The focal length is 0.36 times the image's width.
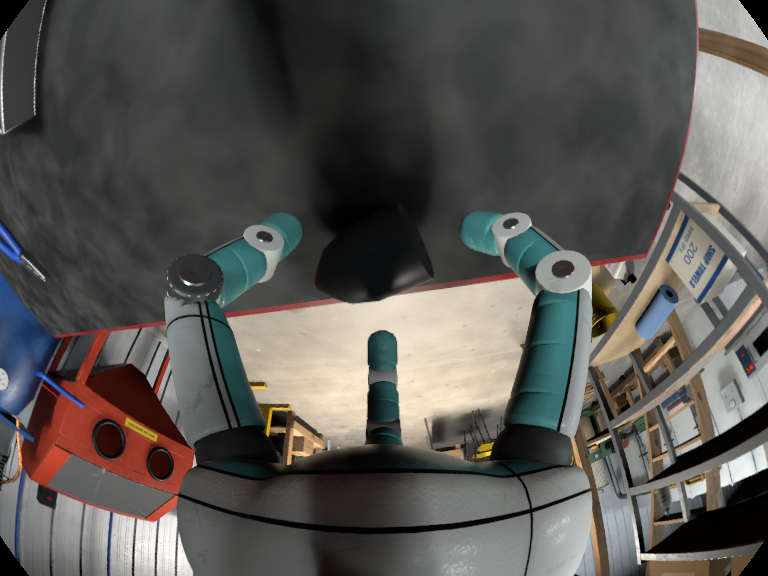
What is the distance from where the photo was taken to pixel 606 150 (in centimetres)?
11.1

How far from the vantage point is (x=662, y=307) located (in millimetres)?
746

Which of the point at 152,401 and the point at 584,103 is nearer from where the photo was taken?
the point at 584,103

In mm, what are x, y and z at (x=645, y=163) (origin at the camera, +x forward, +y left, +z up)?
(112, -176, 84)

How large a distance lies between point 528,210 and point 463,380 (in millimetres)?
2498

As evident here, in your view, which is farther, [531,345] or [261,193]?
[261,193]

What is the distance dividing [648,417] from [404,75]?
9.431 feet

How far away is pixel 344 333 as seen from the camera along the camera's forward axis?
5.784 feet

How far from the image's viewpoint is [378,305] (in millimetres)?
1584

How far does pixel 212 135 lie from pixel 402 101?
94 mm

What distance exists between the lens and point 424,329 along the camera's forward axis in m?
1.771

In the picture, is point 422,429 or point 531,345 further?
point 422,429

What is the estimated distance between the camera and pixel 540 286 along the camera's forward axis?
0.070 meters

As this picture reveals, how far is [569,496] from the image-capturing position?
3.0 cm

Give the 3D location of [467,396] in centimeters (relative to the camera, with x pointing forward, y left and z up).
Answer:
(268.6, -88.9, -115.5)

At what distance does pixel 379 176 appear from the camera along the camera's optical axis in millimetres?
129

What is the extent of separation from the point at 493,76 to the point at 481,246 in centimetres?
8.1

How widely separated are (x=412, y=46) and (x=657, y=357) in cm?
277.2

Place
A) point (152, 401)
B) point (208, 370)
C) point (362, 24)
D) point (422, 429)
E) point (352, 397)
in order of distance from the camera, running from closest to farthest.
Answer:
1. point (208, 370)
2. point (362, 24)
3. point (152, 401)
4. point (352, 397)
5. point (422, 429)

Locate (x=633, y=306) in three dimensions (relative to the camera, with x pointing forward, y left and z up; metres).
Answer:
(0.861, -1.101, -0.082)

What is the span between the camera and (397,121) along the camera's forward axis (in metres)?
0.109

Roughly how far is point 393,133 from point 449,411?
335.5 cm

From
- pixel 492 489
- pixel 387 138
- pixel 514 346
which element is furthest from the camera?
pixel 514 346
